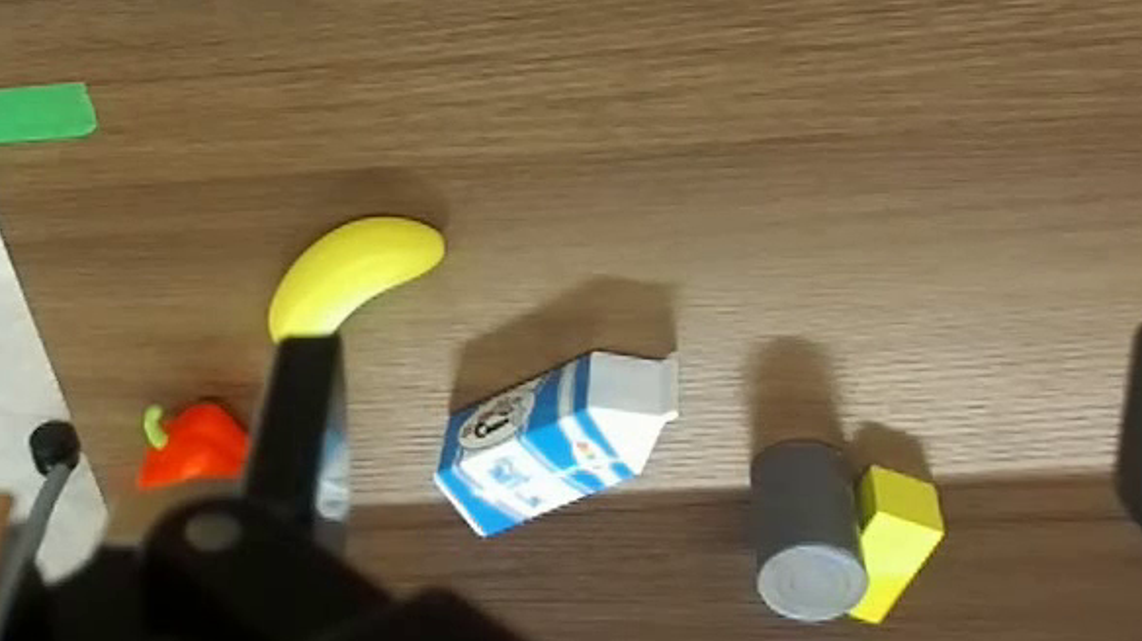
<question>Determine the physical width of the grey cylinder at pixel 808,567. Give it in centimeters. A rough figure will do. Reply in plain English.</question>
<answer>Measured across, the grey cylinder at pixel 808,567 comes to 4 cm.</answer>
<question>What is the maximum extent of the milk carton, in centimeters? A rough figure will do. Reply in plain English.</question>
<answer>The maximum extent of the milk carton is roughly 11 cm.</answer>
<question>Let's figure out how wide the milk carton is. Give it in centimeters. A rough figure will do. Reply in plain English.</question>
<answer>The physical width of the milk carton comes out to 5 cm.</answer>
<question>What's the physical length of the grey cylinder at pixel 808,567, in centimeters? A rough figure will do. Reply in plain English.</question>
<answer>The longest measurement of the grey cylinder at pixel 808,567 is around 8 cm.</answer>
<question>Depth estimate for the yellow banana, please. Give it in centimeters. A rough figure will do. Reply in plain English.</question>
<answer>The yellow banana lies at roughly 56 cm from the camera.</answer>
<question>Distance between the milk carton at pixel 556,440 and the yellow block at pixel 896,499 please
Give it in centimeters. A rough figure will do. Reply in plain English.</question>
<answer>The milk carton at pixel 556,440 and the yellow block at pixel 896,499 sit about 15 cm from each other.</answer>
<question>How far away from the viewer does the milk carton sit, in centimeters? A rough figure will do. Reply in plain English.</question>
<answer>The camera depth at the milk carton is 58 cm.</answer>
